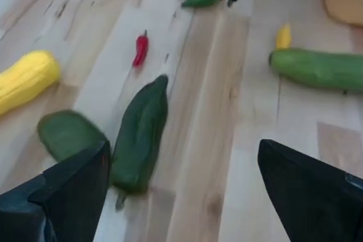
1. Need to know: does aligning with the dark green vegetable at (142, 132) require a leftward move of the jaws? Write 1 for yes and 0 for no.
1
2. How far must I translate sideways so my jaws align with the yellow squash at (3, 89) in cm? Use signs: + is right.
-16.6
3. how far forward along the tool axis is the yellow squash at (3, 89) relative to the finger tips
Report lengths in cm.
15.4
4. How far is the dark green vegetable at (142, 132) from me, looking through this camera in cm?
24.6
